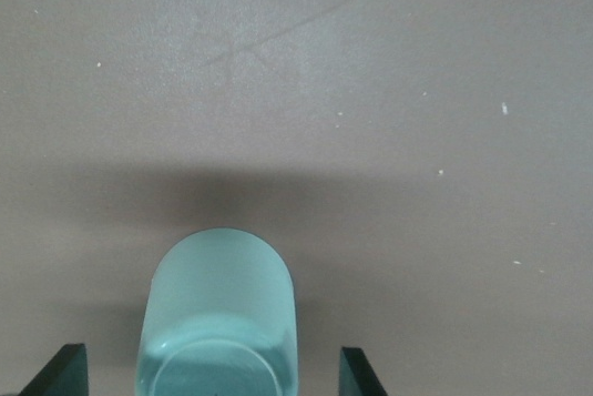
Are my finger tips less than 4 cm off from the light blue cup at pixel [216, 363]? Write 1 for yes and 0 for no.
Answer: 1
